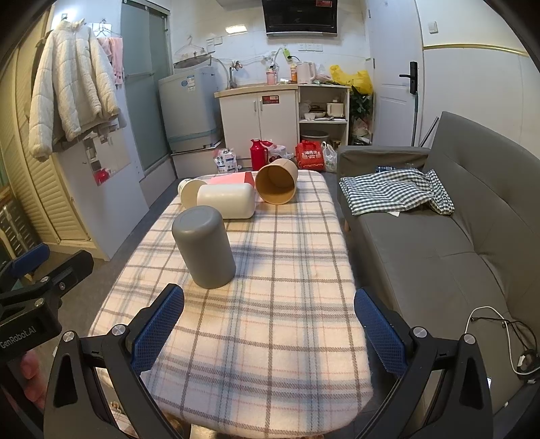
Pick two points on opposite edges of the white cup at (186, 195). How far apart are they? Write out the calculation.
Actual span ~ 6.2 cm
Edge pixels: (182, 205), (195, 179)
Apparent span = sqrt((195 - 182)**2 + (205 - 179)**2) = 29 px
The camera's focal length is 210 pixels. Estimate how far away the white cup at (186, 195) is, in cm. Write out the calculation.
Depth = focal length * actual span / apparent span = 210 * 6.2 / 29 = 44.9 cm
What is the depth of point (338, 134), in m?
1.911
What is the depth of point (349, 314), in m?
0.231
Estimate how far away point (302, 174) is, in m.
0.567
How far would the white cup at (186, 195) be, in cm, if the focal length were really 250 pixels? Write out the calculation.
Depth = focal length * actual span / apparent span = 250 * 6.2 / 29 = 53.4 cm
